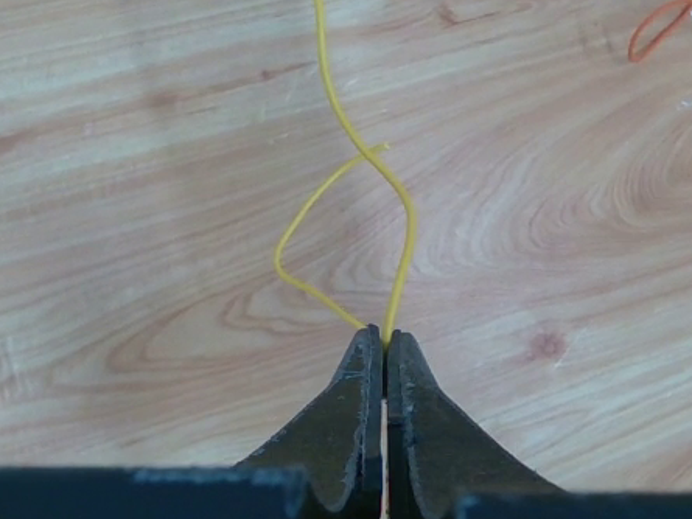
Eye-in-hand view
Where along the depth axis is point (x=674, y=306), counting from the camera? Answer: About 29.4 centimeters
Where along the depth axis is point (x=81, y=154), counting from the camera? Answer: About 24.2 centimeters
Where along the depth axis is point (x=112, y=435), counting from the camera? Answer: About 24.9 centimeters
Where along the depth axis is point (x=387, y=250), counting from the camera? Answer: About 26.6 centimeters
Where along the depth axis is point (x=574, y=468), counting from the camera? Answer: About 28.8 centimeters
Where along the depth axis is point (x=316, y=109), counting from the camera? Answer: About 25.8 centimeters
